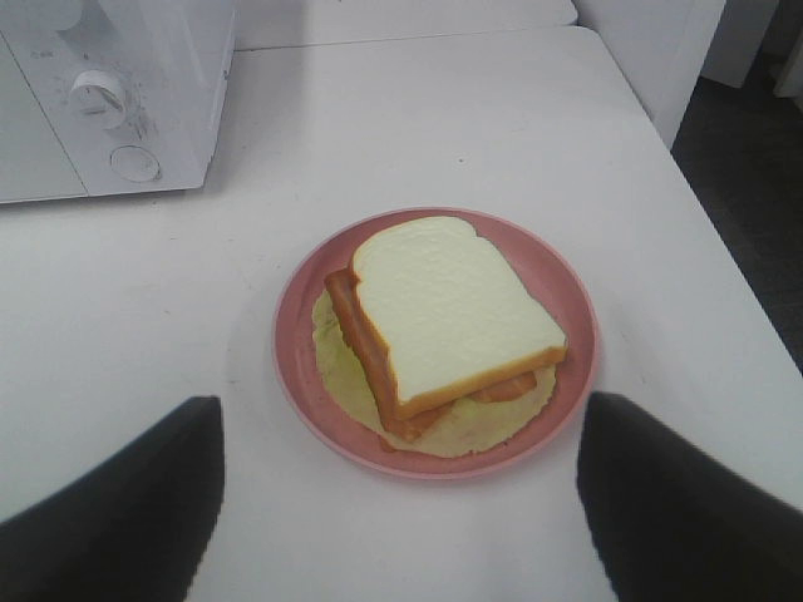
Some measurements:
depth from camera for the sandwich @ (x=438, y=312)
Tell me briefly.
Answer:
Around 379 millimetres.
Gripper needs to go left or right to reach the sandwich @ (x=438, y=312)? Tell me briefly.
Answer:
It's right for the sandwich @ (x=438, y=312).
